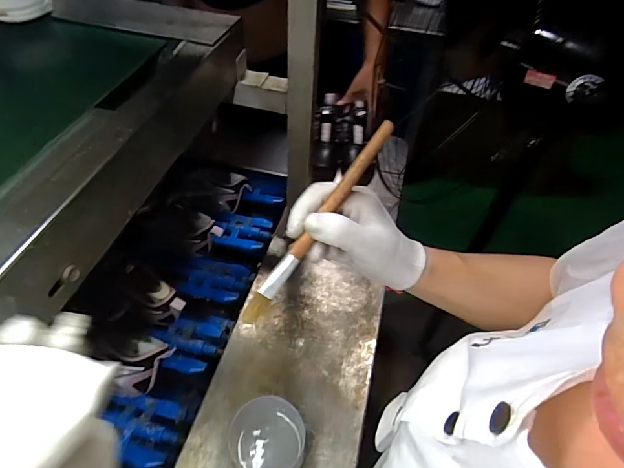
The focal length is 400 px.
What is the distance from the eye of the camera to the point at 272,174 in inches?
37.98

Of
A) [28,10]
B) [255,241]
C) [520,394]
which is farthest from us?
[255,241]

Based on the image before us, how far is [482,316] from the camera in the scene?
402 mm

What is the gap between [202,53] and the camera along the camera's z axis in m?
0.510

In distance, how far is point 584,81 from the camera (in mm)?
597

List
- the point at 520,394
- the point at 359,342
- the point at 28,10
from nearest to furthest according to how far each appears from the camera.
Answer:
the point at 520,394
the point at 28,10
the point at 359,342

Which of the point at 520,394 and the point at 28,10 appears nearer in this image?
the point at 520,394

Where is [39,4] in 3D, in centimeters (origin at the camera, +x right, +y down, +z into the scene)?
(-35.2, -29.6, 52.1)

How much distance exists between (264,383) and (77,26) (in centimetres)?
57.8

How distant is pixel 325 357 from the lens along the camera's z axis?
652 millimetres

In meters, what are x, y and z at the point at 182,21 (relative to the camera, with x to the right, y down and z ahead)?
(-0.183, -0.301, 0.569)

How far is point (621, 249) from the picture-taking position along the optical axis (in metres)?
0.272

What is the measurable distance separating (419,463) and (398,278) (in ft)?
0.461

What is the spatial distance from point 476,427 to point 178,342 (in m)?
0.572

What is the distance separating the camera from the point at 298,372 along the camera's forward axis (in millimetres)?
632

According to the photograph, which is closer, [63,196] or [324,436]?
[63,196]

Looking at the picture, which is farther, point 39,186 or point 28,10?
point 28,10

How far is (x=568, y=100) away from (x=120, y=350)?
79.0cm

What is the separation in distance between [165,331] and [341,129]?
594 mm

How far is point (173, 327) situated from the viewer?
72.1cm

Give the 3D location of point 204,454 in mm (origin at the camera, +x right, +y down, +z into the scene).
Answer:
(-149, 304, 556)

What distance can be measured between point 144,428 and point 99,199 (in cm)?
39.6

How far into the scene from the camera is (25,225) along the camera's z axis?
1.027ft
